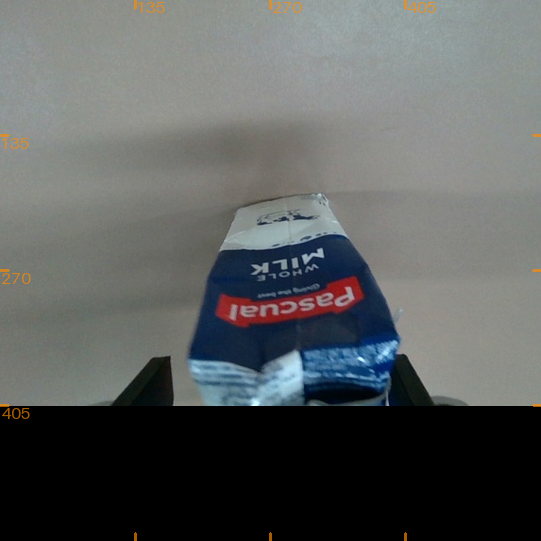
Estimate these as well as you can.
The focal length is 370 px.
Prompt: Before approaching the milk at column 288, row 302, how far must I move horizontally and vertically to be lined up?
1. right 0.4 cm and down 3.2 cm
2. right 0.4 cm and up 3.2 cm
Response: 2. right 0.4 cm and up 3.2 cm

